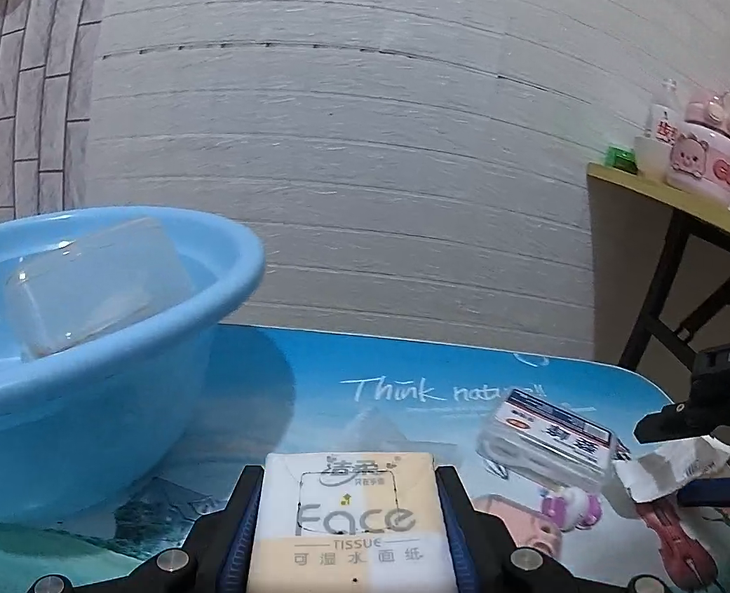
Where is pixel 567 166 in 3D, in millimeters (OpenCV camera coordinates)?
(362, -246, 697)

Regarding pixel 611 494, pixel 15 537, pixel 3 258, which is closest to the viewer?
pixel 15 537

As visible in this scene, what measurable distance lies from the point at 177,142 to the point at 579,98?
0.698 m

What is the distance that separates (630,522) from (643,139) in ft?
2.015

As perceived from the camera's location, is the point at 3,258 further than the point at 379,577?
Yes

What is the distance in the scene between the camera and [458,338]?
82.6 cm

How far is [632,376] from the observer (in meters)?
0.359

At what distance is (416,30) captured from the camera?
1.996 ft

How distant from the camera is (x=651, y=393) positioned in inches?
13.13

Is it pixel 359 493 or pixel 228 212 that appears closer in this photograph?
pixel 359 493

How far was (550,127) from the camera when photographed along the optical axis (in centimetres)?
67.0

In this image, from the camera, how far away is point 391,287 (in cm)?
78.2

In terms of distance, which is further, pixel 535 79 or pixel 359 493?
pixel 535 79

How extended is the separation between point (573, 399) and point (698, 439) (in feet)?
0.365

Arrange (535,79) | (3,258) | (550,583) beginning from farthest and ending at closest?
(535,79) > (3,258) > (550,583)

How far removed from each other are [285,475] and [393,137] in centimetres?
65.8

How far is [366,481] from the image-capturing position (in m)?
0.102

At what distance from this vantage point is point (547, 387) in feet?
1.034

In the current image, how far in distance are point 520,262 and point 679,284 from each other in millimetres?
334

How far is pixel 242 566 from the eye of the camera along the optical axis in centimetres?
7.5

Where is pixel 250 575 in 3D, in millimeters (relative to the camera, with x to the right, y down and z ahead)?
(-24, 58, 75)

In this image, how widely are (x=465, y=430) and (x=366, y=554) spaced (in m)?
0.179

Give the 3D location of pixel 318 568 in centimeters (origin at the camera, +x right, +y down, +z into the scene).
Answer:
(-1.0, 5.6, 7.7)
